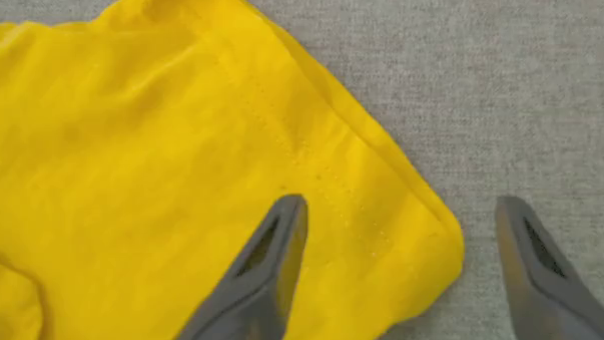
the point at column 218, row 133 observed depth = 14 centimetres.
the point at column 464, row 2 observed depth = 14 centimetres.
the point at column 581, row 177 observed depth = 12 centimetres.
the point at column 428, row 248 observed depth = 12 centimetres.
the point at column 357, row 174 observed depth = 12 centimetres.
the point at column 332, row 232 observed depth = 12 centimetres.
